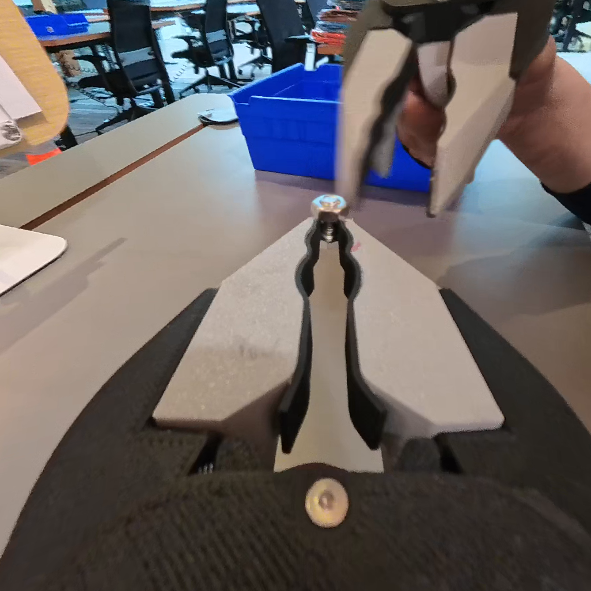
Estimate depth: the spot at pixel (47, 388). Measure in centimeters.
Approximately 26.6 cm.

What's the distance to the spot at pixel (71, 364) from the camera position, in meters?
Maybe 0.279 m.

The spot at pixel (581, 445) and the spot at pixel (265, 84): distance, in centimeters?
The distance is about 54.6 cm.

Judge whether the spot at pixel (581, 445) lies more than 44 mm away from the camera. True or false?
true

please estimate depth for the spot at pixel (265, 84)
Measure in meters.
Somewhere near 0.485 m.

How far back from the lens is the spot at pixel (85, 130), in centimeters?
It's about 321.9 cm away.

